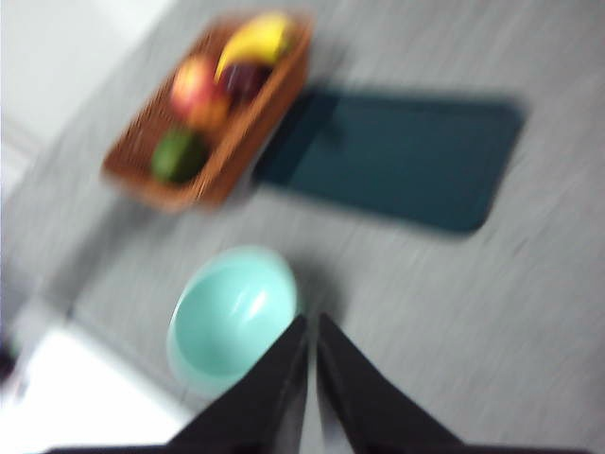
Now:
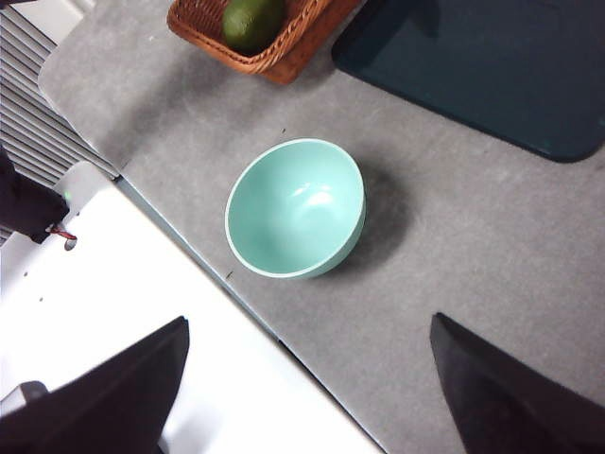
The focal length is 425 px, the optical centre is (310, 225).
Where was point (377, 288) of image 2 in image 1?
hidden
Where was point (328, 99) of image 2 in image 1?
[257, 214]
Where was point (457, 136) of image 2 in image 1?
[369, 230]
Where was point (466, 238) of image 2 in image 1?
[393, 319]
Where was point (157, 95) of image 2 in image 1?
[99, 231]
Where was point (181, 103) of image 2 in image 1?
[123, 235]
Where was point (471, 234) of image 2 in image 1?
[396, 314]
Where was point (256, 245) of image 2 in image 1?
[203, 361]
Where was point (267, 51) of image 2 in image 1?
[196, 182]
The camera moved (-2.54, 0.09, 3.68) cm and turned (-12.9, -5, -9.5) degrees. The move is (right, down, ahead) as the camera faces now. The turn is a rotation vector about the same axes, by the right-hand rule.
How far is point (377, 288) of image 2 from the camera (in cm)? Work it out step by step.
Same point in image 1: hidden, so can't triangulate
Estimated depth ≈ 34.1 cm
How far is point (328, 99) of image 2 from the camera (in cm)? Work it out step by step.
Same point in image 1: (257, 214)
Lens distortion: small
With the camera's turn undone = (257, 214) rotated by (12.9, 5, 9.5) degrees = (304, 111)
Disparity in x = 304 − 328 = -24 px
Pixels from centre = 304 − 310 = -6 px
Depth = (focal length × move right − pixels from centre × move ahead) / disparity = (425 × (-2.54) − (-6) × 3.68) / (-24) = (-1079.5 − (-22.08)) / (-24) = -1057.42 / (-24) = 44.1 cm
